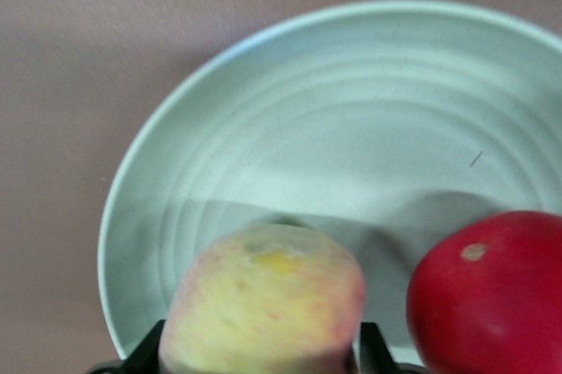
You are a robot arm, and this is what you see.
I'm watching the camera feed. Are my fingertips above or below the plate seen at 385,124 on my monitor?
below
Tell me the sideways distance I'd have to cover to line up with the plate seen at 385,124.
4.7 centimetres to the right
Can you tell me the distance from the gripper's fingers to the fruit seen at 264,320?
5.9 centimetres
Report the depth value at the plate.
14.7 centimetres
